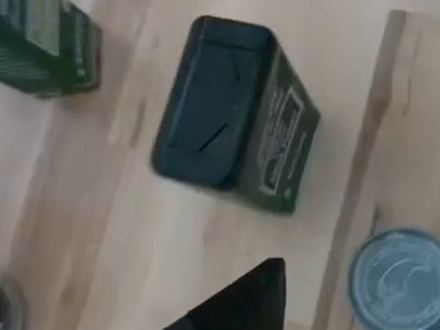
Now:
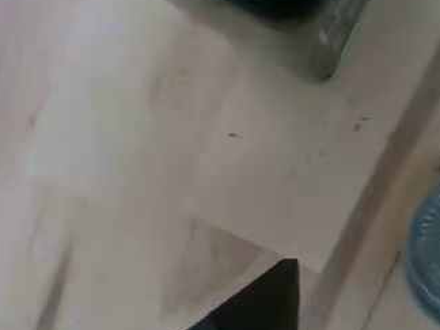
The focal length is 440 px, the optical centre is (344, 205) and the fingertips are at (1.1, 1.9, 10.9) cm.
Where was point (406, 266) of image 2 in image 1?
[362, 311]
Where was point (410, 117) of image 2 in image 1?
[342, 221]
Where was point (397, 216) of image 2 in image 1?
[348, 282]
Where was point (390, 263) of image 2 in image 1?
[351, 312]
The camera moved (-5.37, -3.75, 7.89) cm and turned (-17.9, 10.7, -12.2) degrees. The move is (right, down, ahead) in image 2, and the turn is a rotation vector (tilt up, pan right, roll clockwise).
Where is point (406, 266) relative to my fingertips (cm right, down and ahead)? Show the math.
Same point in image 1: (362, 311)
Lens distortion: small
Without the rotation = (362, 311) rotated by (17.9, -10.7, 12.2) degrees = (272, 165)
Shift in x = 272 - 406 = -134 px
Pixels from centre = 272 - 344 = -72 px
Depth = (focal length * move right - pixels from centre * move ahead) / shift = (440 * (-5.37) - (-72) * 7.89) / (-134) = (-2362.8 - (-568.08)) / (-134) = -1794.72 / (-134) = 13.4 cm
Right of the camera = (x - centre x) * depth / focal length = (406 - 344) * 13.4 / 440 = 1.9 cm
Down from the camera = (y - centre y) * depth / focal length = (266 - 205) * 13.4 / 440 = 1.9 cm
From the fingertips = (right, down, depth) - fingertips = (1.9, 1.9, 13.4) - (1.1, 1.9, 10.9) = (0.8, 0.0, 2.5) cm
Between the fingers? no
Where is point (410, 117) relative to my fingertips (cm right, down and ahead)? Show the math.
Same point in image 1: (342, 221)
Lens distortion: small
Without the rotation = (342, 221) rotated by (17.9, -10.7, 12.2) degrees = (269, 70)
Shift in x = 269 - 410 = -141 px
Pixels from centre = 269 - 344 = -75 px
Depth = (focal length * move right - pixels from centre * move ahead) / shift = (440 * (-5.37) - (-75) * 7.89) / (-141) = (-2362.8 - (-591.75)) / (-141) = -1771.05 / (-141) = 12.6 cm
Right of the camera = (x - centre x) * depth / focal length = (410 - 344) * 12.6 / 440 = 1.9 cm
Down from the camera = (y - centre y) * depth / focal length = (117 - 205) * 12.6 / 440 = -2.5 cm
From the fingertips = (right, down, depth) - fingertips = (1.9, -2.5, 12.6) - (1.1, 1.9, 10.9) = (0.8, -4.4, 1.7) cm
Between the fingers? no
